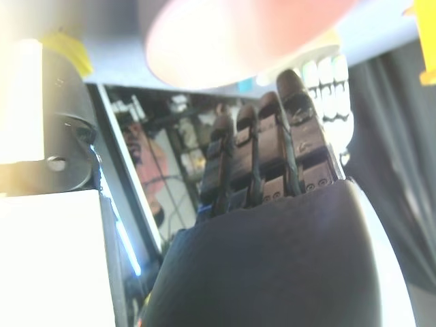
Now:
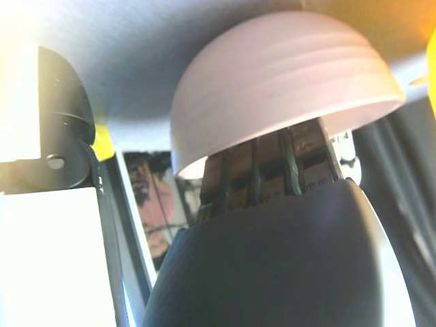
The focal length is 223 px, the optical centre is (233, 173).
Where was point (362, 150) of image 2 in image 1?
[355, 97]
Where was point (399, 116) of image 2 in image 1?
[394, 59]
